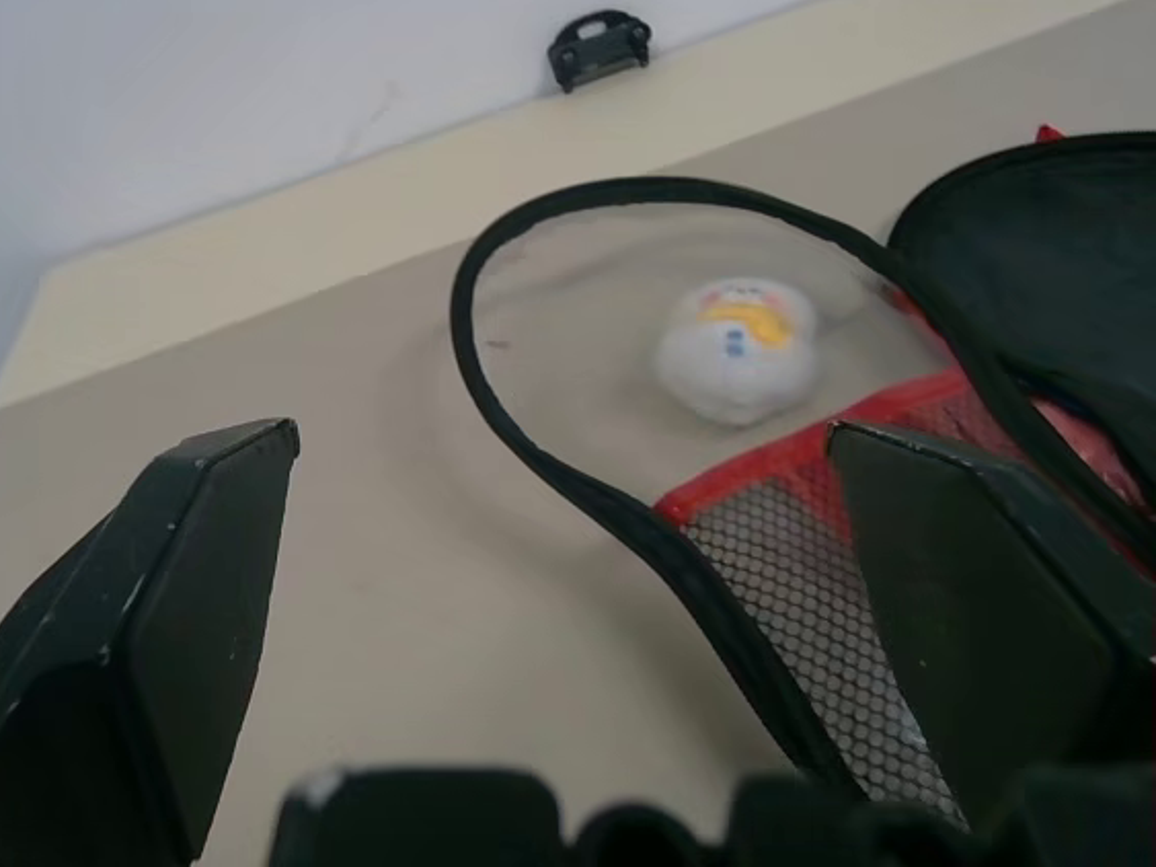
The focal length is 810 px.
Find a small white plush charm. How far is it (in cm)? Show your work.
Position in the image: (738, 358)
Opposite edges: (658, 352), (816, 352)
Span in pixels = 816 - 658 = 158 px
Physical span ~ 5.1 cm
Depth = focal length * physical span / span in pixels = 810 * 5.1 / 158 = 26.1 cm
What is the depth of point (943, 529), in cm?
7.9
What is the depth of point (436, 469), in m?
0.283
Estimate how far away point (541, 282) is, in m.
0.370
